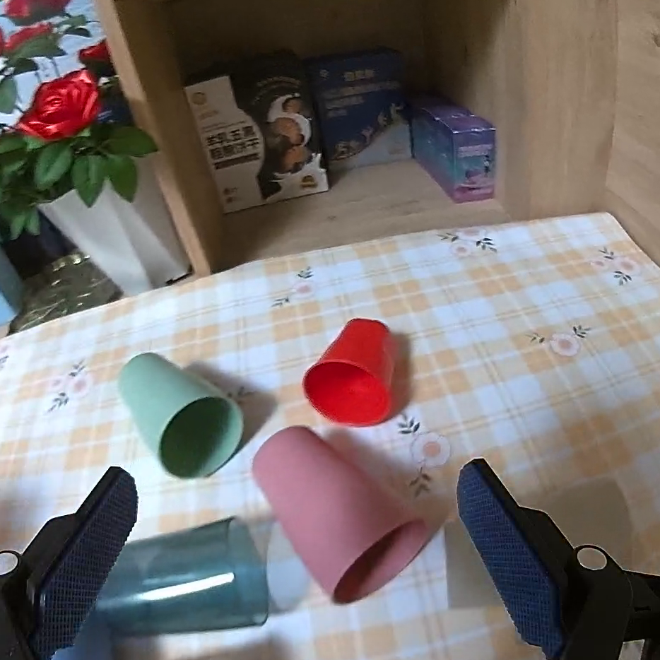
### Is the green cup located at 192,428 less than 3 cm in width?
Nope

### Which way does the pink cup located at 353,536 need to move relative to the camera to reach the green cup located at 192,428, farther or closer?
Farther

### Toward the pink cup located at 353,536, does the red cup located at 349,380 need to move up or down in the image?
Down

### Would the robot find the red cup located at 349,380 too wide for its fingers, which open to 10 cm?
Nope

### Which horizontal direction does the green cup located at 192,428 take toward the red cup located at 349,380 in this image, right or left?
Right

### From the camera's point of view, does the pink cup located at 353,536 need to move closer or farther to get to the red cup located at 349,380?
Farther

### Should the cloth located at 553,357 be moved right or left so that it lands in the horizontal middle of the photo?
Left

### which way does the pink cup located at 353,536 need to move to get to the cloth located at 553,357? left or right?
Right

